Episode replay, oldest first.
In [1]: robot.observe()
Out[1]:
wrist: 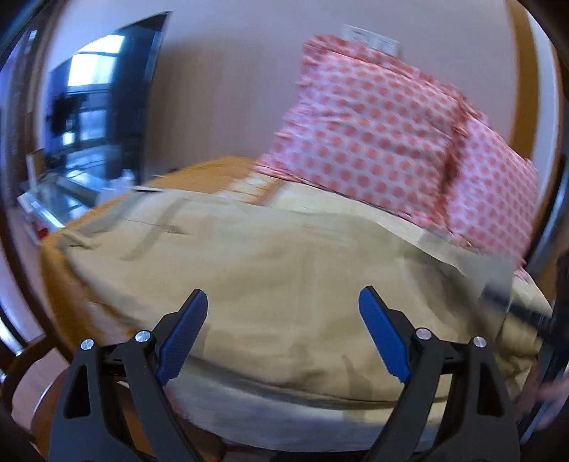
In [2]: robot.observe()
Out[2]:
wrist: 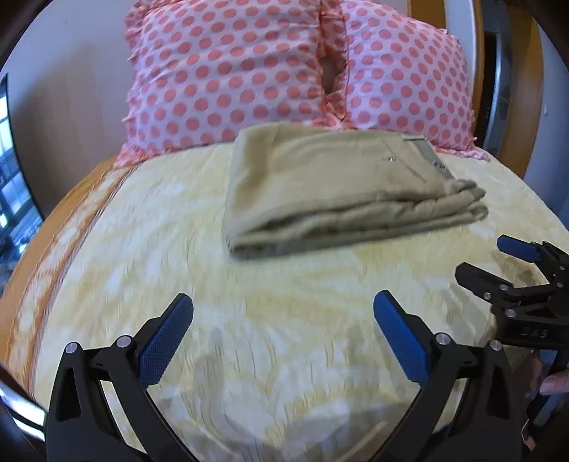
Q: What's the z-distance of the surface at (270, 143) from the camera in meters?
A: 0.278 meters
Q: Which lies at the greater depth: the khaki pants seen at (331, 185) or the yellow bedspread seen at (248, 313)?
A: the khaki pants
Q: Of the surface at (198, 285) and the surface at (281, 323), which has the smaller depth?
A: the surface at (281, 323)
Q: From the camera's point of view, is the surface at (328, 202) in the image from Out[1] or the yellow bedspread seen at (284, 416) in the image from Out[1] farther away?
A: the surface at (328, 202) in the image from Out[1]
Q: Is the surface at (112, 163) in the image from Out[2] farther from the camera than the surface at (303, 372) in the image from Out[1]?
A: yes
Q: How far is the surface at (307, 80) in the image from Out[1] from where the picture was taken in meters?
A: 0.508 meters
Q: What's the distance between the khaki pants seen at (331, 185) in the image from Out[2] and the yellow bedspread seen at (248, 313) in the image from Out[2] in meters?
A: 0.131 meters
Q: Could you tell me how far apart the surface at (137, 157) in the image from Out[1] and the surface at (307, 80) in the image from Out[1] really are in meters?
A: 0.585 meters
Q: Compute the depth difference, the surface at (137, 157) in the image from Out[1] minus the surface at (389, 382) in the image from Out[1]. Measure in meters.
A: 0.469 meters
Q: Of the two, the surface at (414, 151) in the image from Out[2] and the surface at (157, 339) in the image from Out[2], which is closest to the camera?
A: the surface at (157, 339) in the image from Out[2]
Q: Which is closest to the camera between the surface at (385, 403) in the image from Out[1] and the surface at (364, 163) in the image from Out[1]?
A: the surface at (385, 403) in the image from Out[1]
